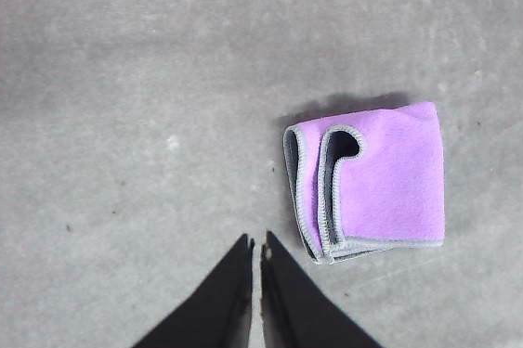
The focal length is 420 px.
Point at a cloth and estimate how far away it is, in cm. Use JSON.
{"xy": [367, 174], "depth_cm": 34.1}
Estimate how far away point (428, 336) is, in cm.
37.5
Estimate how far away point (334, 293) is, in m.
0.342
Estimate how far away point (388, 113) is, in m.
0.345
